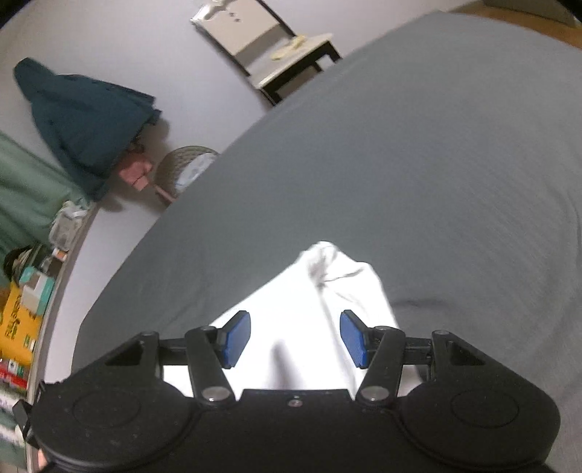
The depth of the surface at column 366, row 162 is 11.0 in.
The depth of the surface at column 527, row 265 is 5.3 in.
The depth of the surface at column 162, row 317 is 15.2 in.
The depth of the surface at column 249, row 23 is 42.9 in.
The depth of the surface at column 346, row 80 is 15.9 in.
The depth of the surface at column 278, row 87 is 40.5 in.
